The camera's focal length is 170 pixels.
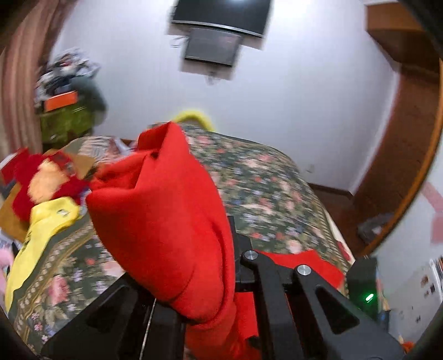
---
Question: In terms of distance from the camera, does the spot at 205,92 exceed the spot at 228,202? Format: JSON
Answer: {"value": true}

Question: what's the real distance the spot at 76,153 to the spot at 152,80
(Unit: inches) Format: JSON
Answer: {"value_in": 33.2}

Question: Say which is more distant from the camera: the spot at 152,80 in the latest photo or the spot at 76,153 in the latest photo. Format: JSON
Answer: {"value": "spot at 152,80 in the latest photo"}

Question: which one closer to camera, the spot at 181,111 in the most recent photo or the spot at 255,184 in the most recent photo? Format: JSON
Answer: {"value": "spot at 255,184 in the most recent photo"}

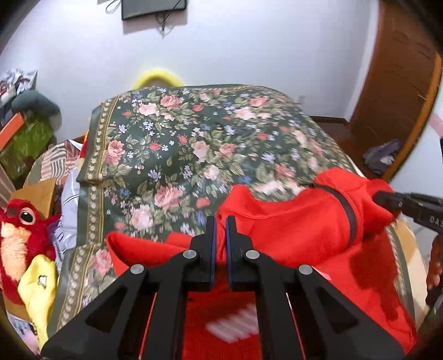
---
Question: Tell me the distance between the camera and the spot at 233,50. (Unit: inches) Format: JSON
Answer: {"value_in": 37.3}

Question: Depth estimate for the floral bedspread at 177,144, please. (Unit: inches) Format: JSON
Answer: {"value_in": 13.9}

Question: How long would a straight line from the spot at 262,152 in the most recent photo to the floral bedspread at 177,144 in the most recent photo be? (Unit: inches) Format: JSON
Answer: {"value_in": 7.3}

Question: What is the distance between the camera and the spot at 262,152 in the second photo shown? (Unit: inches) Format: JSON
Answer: {"value_in": 14.4}

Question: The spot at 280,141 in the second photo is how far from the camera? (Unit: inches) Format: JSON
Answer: {"value_in": 14.8}

